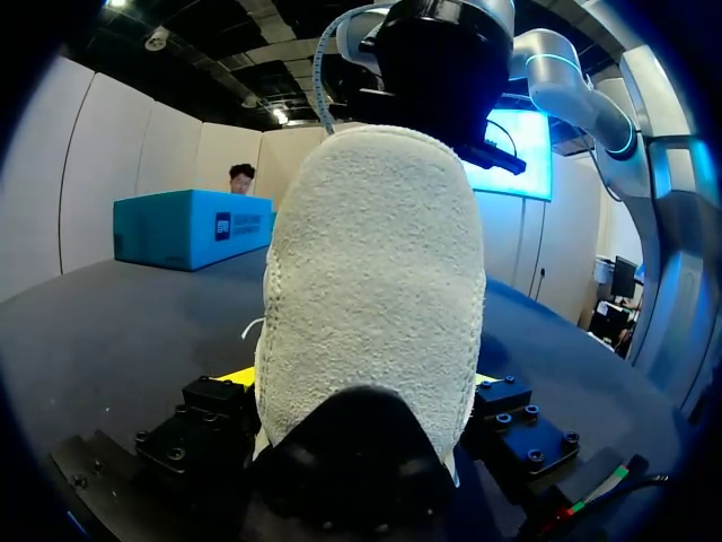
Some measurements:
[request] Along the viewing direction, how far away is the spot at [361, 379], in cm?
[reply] 5.0
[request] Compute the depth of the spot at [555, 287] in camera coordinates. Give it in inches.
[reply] 71.0
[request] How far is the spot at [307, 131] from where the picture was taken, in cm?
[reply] 230.5
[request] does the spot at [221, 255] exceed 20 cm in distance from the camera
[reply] Yes
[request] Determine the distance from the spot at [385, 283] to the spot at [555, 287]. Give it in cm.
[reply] 264.6
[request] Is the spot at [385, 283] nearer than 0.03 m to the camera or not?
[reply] No
